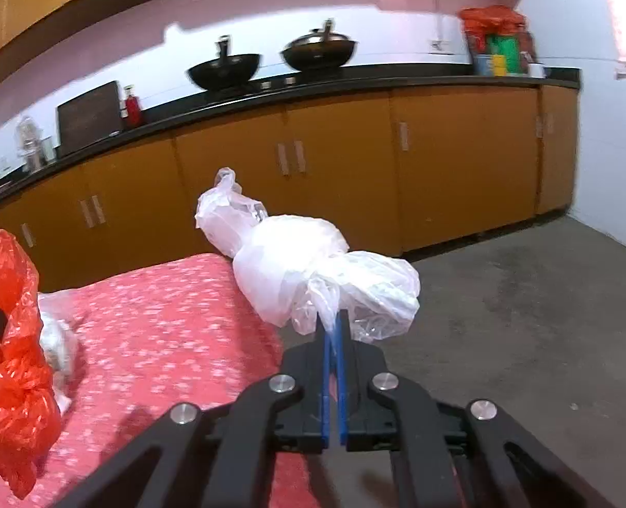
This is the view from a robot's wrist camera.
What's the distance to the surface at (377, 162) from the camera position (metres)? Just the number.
1.083
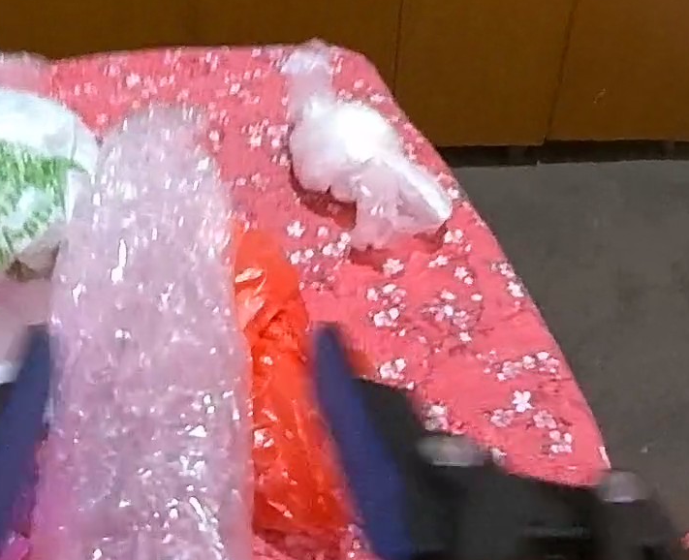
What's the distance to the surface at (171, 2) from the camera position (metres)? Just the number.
0.907
